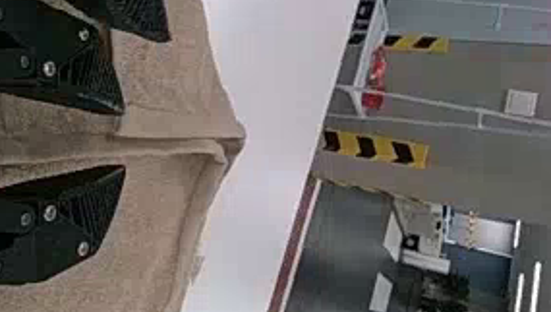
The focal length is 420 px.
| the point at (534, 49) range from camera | 2050 millimeters. |
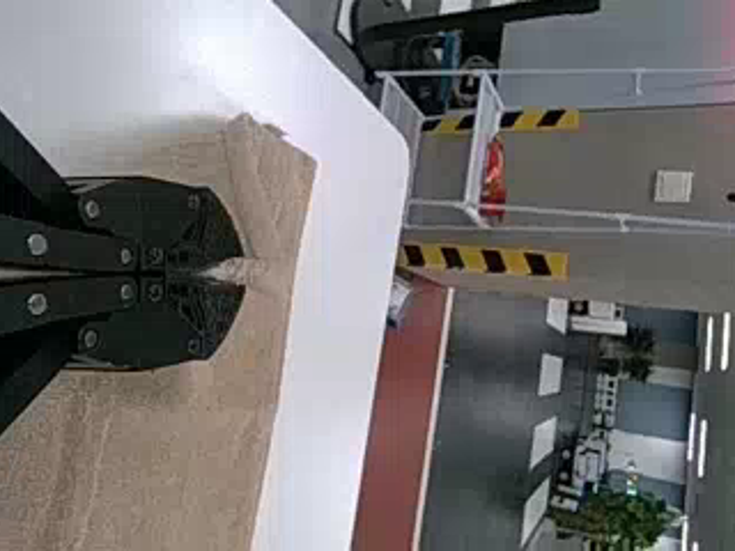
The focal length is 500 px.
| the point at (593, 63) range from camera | 2041 millimeters. |
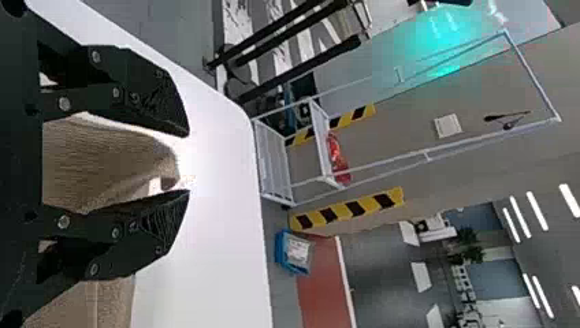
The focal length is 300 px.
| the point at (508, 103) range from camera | 1612 millimeters. |
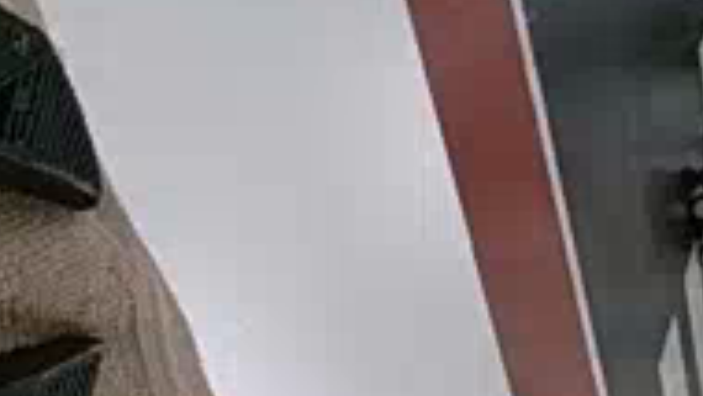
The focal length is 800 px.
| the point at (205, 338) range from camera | 244 millimeters. |
